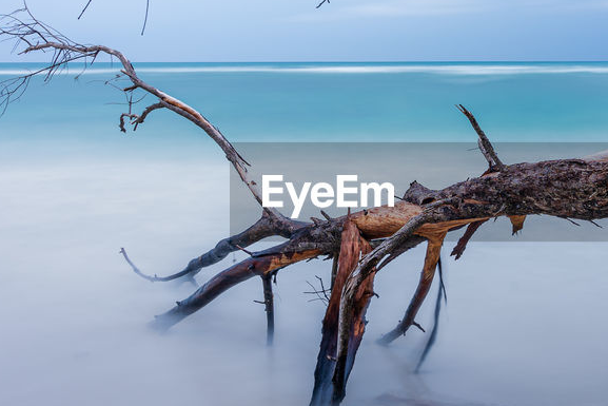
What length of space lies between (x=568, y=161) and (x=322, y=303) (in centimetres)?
269

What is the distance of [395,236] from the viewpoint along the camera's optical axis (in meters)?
2.70

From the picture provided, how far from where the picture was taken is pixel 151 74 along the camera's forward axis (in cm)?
5197

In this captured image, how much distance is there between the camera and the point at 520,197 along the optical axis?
8.29ft

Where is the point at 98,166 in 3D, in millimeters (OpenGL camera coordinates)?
(-3000, 557, -11399)

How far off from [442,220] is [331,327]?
70 cm

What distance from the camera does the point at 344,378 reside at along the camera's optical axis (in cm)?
304

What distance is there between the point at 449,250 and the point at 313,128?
1207 centimetres

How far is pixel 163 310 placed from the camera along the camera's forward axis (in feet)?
16.1

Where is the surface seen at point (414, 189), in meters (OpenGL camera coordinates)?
(0.47, 0.06, -3.00)

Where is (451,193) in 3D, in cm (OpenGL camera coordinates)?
(58, 4, -273)

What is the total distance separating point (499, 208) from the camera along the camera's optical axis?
2600 mm

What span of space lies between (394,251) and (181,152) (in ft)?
33.0

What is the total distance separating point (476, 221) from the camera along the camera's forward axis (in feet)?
9.18

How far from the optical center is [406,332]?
4089mm

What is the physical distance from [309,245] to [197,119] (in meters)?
0.91

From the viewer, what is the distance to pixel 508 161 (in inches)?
440

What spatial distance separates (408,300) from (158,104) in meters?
2.15
